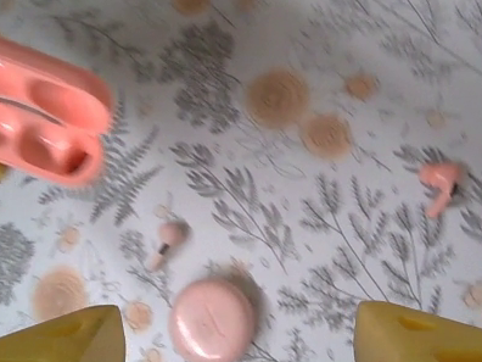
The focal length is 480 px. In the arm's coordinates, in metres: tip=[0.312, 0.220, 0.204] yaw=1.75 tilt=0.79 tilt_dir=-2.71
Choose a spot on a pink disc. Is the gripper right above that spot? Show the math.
Pink disc: at (212, 315)
Spot straight below the gripper: (319, 309)
Error right in the image ~ -0.058 m
Error up in the image ~ -0.002 m
Image right, in the arm's axes = (cos(yaw), sin(yaw)) = (cos(1.75), sin(1.75)) = (-0.178, 0.984)
Image up, in the arm's axes = (-sin(yaw), cos(yaw)) = (-0.984, -0.178)
Move = error right * image right + error up * image up = -0.058 * (-0.178, 0.984) + (-0.002) * (-0.984, -0.178) = (0.012, -0.057) m
Goal = tip + move = (0.312, 0.220) + (0.012, -0.057) = (0.324, 0.163) m
Length of the move = sqrt(0.012**2 + (-0.057)**2) = 0.058 m
Lined up (within 0.02 m)? 0.058 >= 0.02, so no
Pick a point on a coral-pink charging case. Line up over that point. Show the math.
Coral-pink charging case: at (23, 107)
Spot straight below the gripper: (319, 309)
Error right in the image ~ -0.082 m
Error up in the image ~ 0.069 m
Image right, in the arm's axes = (cos(yaw), sin(yaw)) = (cos(1.75), sin(1.75)) = (-0.178, 0.984)
Image up, in the arm's axes = (-sin(yaw), cos(yaw)) = (-0.984, -0.178)
Move = error right * image right + error up * image up = -0.082 * (-0.178, 0.984) + 0.069 * (-0.984, -0.178) = (-0.053, -0.093) m
Goal = tip + move = (0.312, 0.220) + (-0.053, -0.093) = (0.259, 0.127) m
Length of the move = sqrt((-0.053)**2 + (-0.093)**2) = 0.107 m
Already lined up (within 0.02 m)? 0.107 >= 0.02, so no
